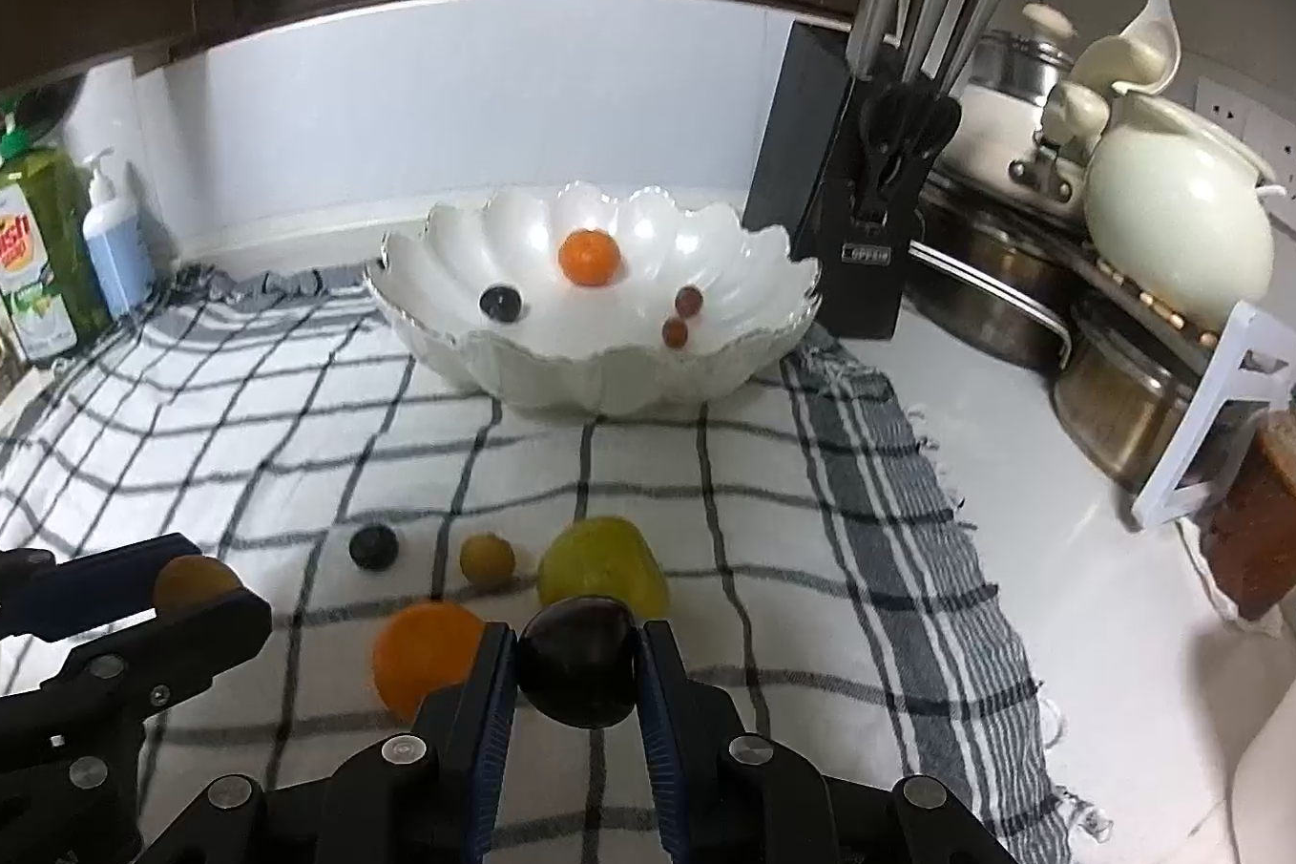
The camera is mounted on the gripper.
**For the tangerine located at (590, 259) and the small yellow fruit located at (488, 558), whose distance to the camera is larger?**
The tangerine.

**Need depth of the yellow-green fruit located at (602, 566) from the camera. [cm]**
Roughly 19.8 centimeters.

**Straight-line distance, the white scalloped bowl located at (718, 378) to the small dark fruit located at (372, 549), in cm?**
Roughly 18.0 centimeters.

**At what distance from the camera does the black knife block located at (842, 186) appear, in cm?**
Roughly 33.4 centimeters.

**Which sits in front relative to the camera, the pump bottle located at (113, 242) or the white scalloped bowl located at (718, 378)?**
The white scalloped bowl.

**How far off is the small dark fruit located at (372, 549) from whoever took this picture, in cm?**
Roughly 24.3 centimeters.

